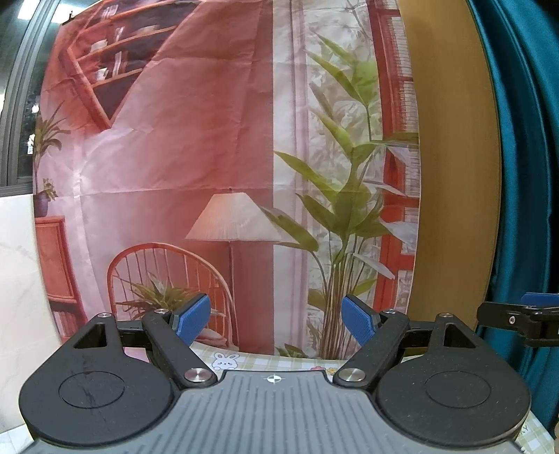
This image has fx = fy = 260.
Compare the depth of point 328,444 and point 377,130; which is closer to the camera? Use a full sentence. Of point 328,444 and point 377,130, the camera is closer to point 328,444.
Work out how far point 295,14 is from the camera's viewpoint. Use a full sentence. As far as I can tell, point 295,14 is 0.529 metres from the camera.
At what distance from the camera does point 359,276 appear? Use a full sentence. The camera's distance to point 359,276 comes out to 0.660 metres.
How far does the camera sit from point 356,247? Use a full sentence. In this image, the depth of point 356,247 is roughly 0.645 metres.
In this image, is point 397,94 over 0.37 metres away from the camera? Yes.
